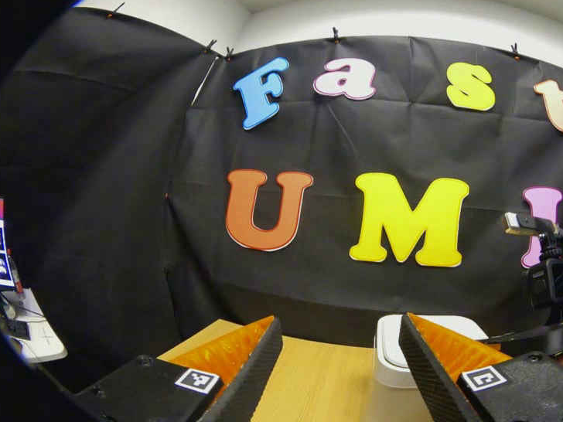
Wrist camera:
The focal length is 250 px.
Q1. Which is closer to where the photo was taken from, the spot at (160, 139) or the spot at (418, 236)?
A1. the spot at (418, 236)

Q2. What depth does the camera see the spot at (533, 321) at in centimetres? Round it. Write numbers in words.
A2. thirty-eight centimetres

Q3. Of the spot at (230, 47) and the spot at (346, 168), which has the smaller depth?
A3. the spot at (346, 168)

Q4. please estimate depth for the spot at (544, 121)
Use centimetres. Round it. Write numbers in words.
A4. forty centimetres

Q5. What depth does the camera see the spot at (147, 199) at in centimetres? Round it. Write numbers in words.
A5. eighty-six centimetres

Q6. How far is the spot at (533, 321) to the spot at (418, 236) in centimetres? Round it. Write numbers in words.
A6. fifty-four centimetres

